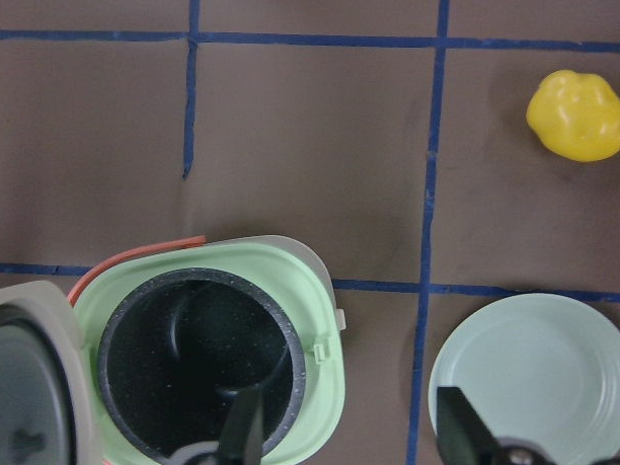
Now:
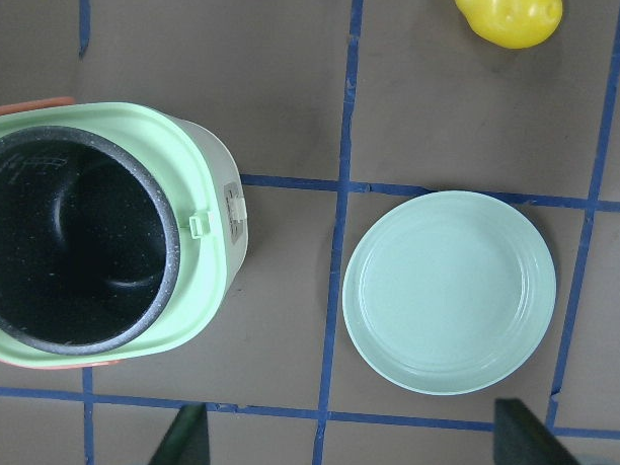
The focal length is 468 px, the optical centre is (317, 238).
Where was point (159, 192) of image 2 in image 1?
[289, 325]
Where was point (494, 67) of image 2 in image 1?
[564, 176]
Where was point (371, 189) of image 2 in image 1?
[451, 291]
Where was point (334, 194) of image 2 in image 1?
[416, 295]
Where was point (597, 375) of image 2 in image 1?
out of view
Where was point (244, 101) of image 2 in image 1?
[331, 213]
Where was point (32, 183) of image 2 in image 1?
[157, 305]
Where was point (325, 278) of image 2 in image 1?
[408, 375]
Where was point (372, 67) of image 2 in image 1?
[449, 179]
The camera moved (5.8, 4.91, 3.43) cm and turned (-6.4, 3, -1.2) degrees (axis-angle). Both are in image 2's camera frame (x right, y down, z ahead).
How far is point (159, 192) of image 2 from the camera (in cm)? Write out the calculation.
Same point in image 1: (289, 325)
Lens distortion: small
Corrected for the turn = (289, 325) rotated by (6.4, -3, 1.2) degrees = (264, 271)
Shift in x = 264 - 159 = 105 px
Pixels from centre = 264 - 317 = -53 px
Depth = (focal length × move right - pixels from centre × move ahead) / shift = (468 × 5.8 - (-53) × 3.43) / 105 = (2714.4 - (-181.79)) / 105 = 2896.19 / 105 = 27.6 cm
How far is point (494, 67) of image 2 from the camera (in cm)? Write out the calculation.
Same point in image 1: (564, 176)
Lens distortion: small
Corrected for the turn = (564, 176) rotated by (6.4, -3, 1.2) degrees = (540, 129)
Shift in y = 129 - 67 = 62 px
Pixels from centre = 129 - 238 = -109 px
Depth = (focal length × move down - pixels from centre × move ahead) / shift = (468 × 4.91 - (-109) × 3.43) / 62 = (2297.88 - (-373.87)) / 62 = 2671.75 / 62 = 43.1 cm
